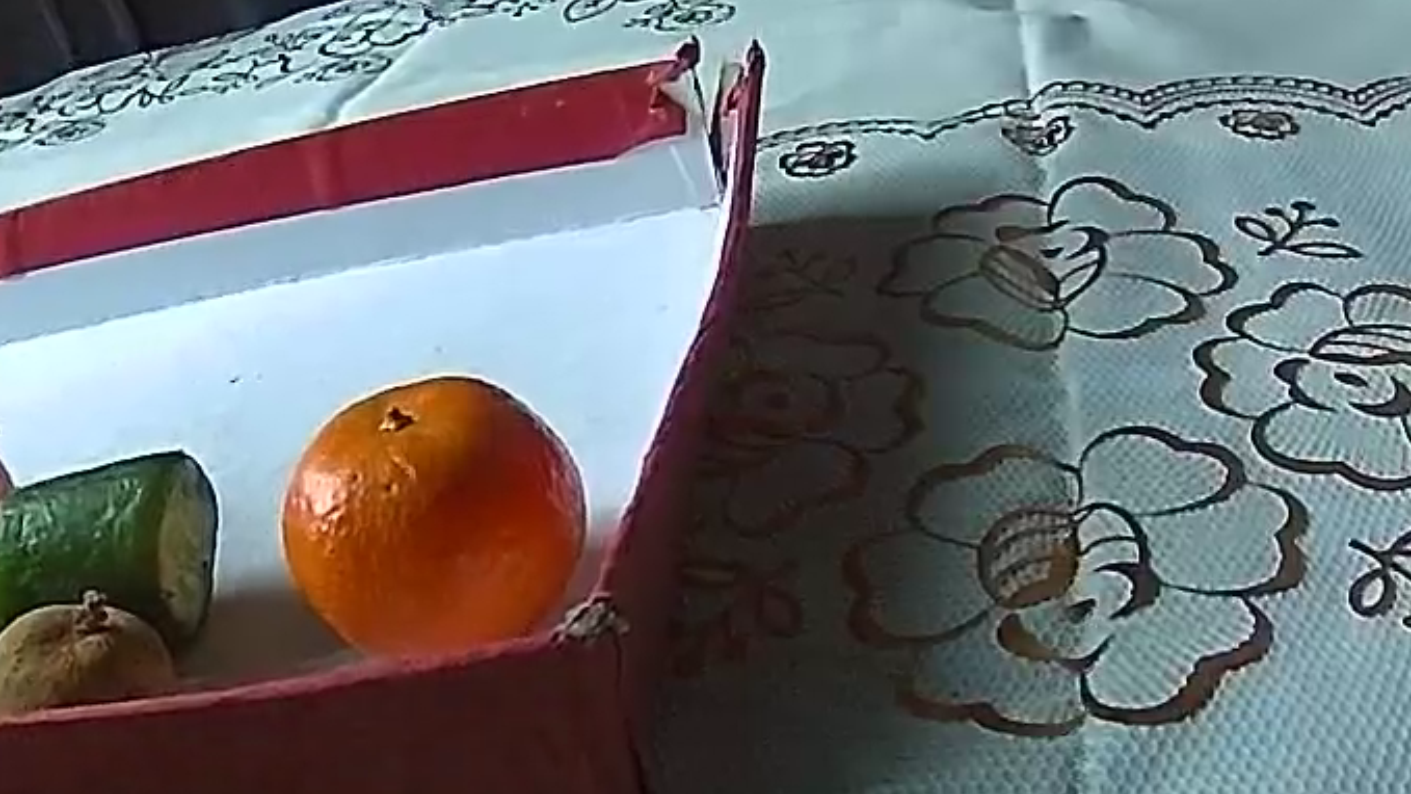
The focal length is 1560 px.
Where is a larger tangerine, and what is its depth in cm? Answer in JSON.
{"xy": [435, 516], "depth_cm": 21.5}
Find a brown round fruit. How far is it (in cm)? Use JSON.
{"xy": [77, 655], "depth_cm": 22.1}
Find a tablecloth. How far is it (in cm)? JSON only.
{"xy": [1335, 672], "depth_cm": 18.0}
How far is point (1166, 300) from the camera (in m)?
0.261
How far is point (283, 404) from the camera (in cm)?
31.7
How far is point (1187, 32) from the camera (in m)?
0.360
